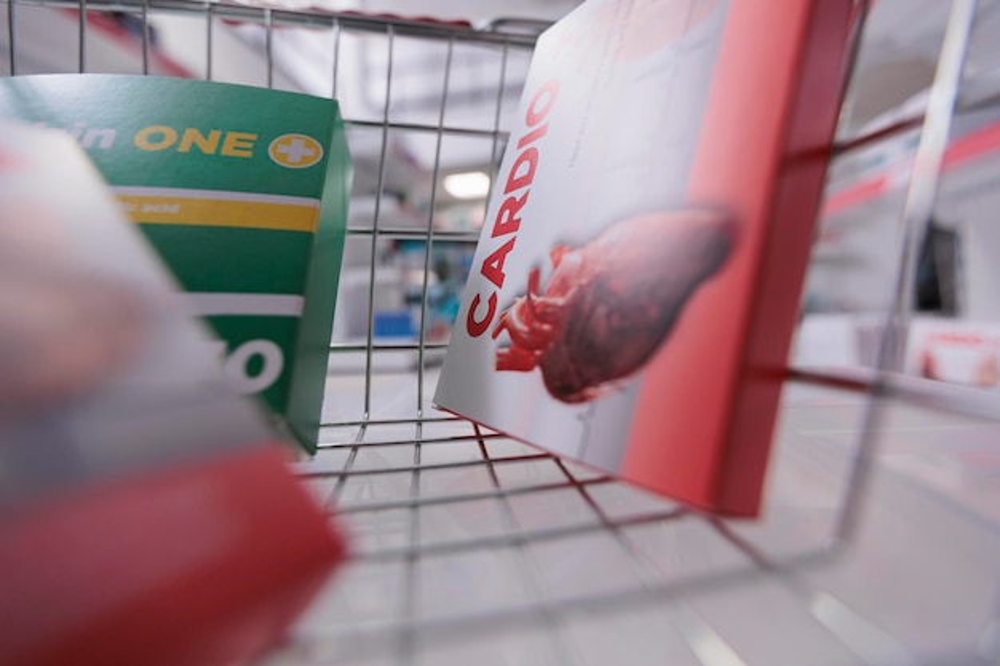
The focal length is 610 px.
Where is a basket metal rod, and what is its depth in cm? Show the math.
Pixel: (376, 218)
Opposite edges: (366, 419), (392, 26)
Size in the image = √((392 − 366)² + (419 − 26)²) = 394 px
Physical size ≈ 18.0 cm
Depth = focal length × physical size ÷ size in the image = 610 × 18.0 ÷ 394 = 27.9 cm
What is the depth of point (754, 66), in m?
0.165
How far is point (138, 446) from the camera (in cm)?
12.7
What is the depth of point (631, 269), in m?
0.176
